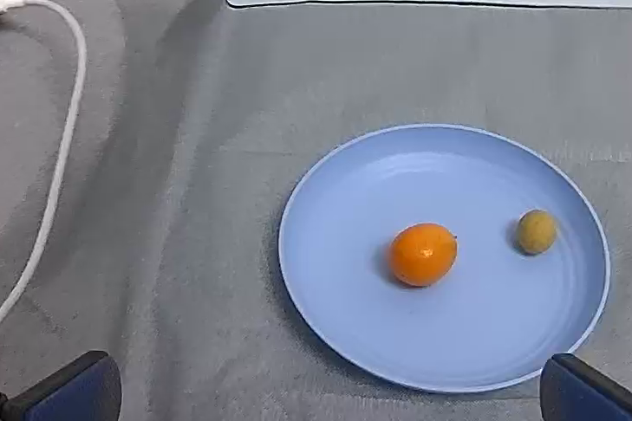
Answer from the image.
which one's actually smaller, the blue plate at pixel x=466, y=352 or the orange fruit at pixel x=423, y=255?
the orange fruit
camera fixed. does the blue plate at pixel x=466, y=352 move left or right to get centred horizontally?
left
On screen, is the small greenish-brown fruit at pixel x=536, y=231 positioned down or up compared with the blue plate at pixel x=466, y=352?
up
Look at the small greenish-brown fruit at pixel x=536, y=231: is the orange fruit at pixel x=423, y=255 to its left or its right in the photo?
left
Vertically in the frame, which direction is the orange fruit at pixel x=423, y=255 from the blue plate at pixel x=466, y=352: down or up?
up
